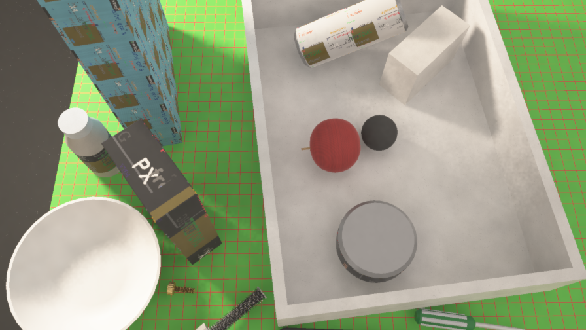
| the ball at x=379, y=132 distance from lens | 0.562 meters |
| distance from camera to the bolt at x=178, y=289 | 0.523 meters |
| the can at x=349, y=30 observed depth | 0.583 meters |
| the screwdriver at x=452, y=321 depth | 0.506 meters |
